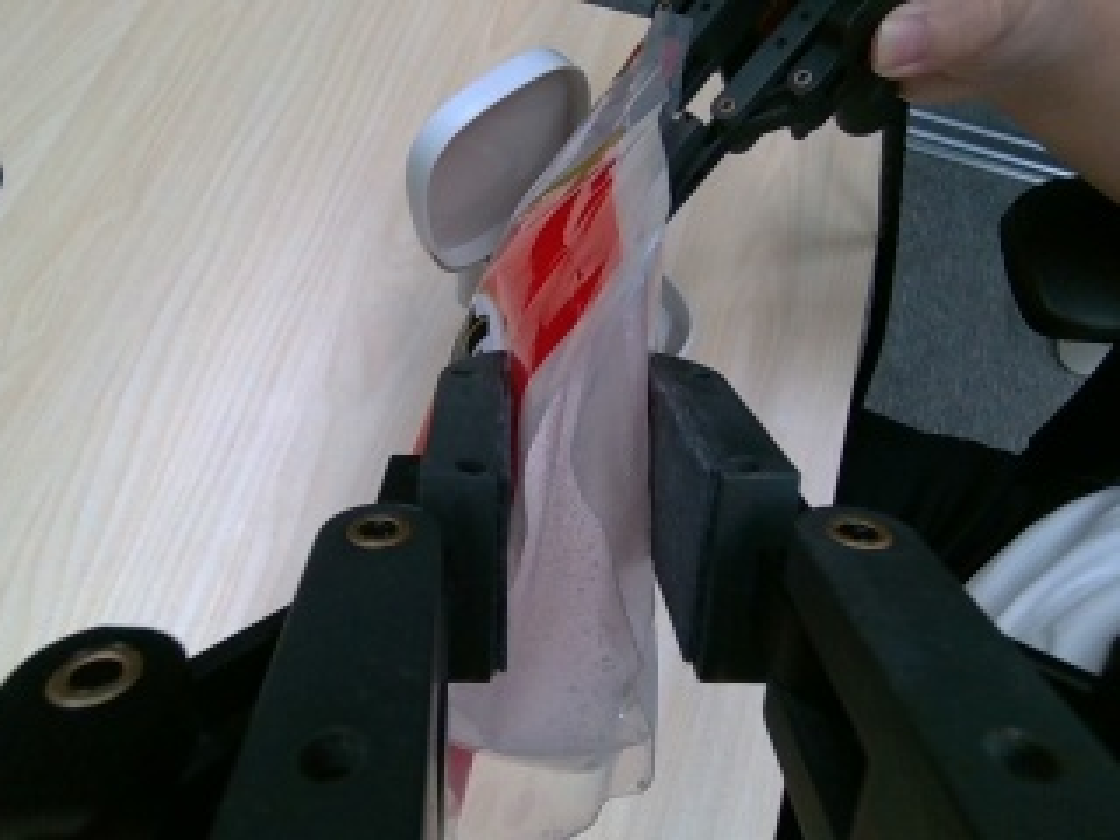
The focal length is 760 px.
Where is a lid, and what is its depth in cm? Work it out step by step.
Pixel: (495, 131)
Edge pixels: (424, 240), (551, 51)
Span in pixels = sqrt((551 - 424)^2 + (240 - 51)^2) = 228 px
Real span ≈ 7.4 cm
Distance = focal length * real span / span in pixels = 760 * 7.4 / 228 = 24.7 cm
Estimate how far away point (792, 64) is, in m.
0.252
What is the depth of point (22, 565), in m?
0.359
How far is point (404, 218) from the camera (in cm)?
43.2
